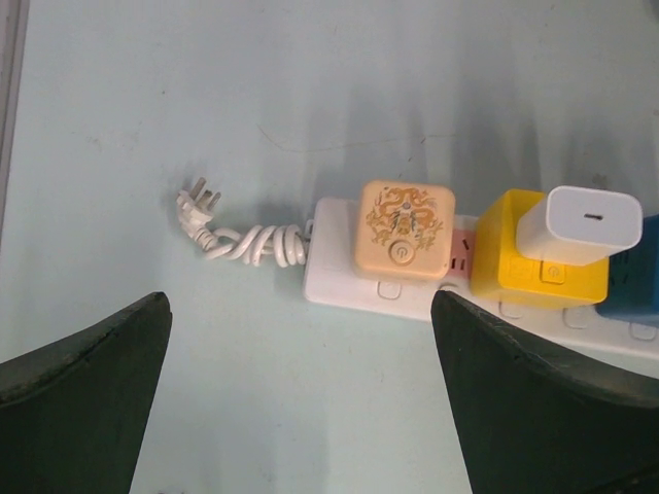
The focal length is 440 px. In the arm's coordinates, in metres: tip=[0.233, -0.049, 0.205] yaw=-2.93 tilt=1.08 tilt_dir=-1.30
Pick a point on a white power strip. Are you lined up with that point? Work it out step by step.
White power strip: at (576, 328)
Spot straight below the gripper: (333, 320)
Gap right in the image ≈ 0.164 m
Gap up in the image ≈ -0.008 m
Image right, in the arm's axes = (cos(yaw), sin(yaw)) = (cos(-2.93), sin(-2.93)) = (-0.978, -0.210)
Image up, in the arm's axes = (-sin(yaw), cos(yaw)) = (0.210, -0.978)
Move = gap right × image right + gap up × image up = 0.164 × (-0.978, -0.210) + (-0.008) × (0.210, -0.978) = (-0.162, -0.027) m
Goal = tip + move = (0.233, -0.049) + (-0.162, -0.027) = (0.071, -0.076) m
Length of the move = √((-0.162)² + (-0.027)²) = 0.164 m
Lined up (within 0.02 m)? 0.164 ≥ 0.02, so no
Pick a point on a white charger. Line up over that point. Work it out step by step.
White charger: at (579, 226)
Spot straight below the gripper: (333, 320)
Gap right in the image ≈ 0.124 m
Gap up in the image ≈ 0.038 m
Image right, in the arm's axes = (cos(yaw), sin(yaw)) = (cos(-2.93), sin(-2.93)) = (-0.978, -0.210)
Image up, in the arm's axes = (-sin(yaw), cos(yaw)) = (0.210, -0.978)
Move = gap right × image right + gap up × image up = 0.124 × (-0.978, -0.210) + 0.038 × (0.210, -0.978) = (-0.113, -0.063) m
Goal = tip + move = (0.233, -0.049) + (-0.113, -0.063) = (0.120, -0.112) m
Length of the move = √((-0.113)² + (-0.063)²) = 0.129 m
Already lined up (within 0.02 m)? 0.129 ≥ 0.02, so no
